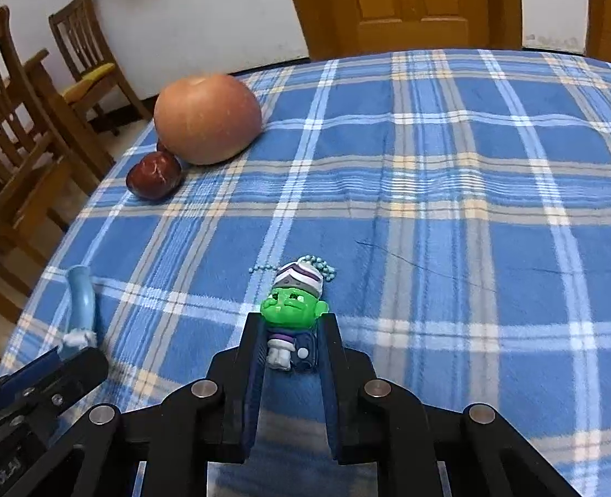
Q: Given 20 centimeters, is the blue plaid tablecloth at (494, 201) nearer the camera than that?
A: Yes
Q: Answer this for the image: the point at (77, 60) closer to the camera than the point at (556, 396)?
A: No
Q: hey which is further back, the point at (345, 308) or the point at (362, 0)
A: The point at (362, 0) is further.
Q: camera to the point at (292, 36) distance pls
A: The depth is 129.4 centimeters.
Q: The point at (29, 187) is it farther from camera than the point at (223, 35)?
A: No
